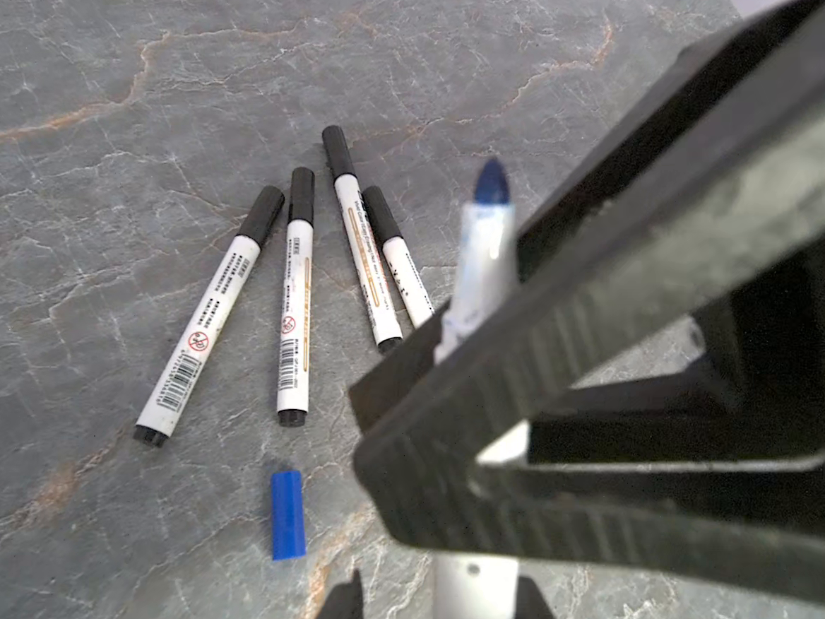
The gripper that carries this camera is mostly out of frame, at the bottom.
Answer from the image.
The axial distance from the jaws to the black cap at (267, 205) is 20 cm.
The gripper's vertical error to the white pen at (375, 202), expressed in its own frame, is 3 cm up.
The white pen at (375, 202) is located 23 cm from the end effector's fingertips.
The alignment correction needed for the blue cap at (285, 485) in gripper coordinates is 6 cm to the left and 6 cm down.
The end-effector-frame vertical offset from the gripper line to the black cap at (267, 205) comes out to 3 cm up.
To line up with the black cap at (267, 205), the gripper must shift left.
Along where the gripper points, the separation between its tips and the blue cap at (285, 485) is 10 cm.
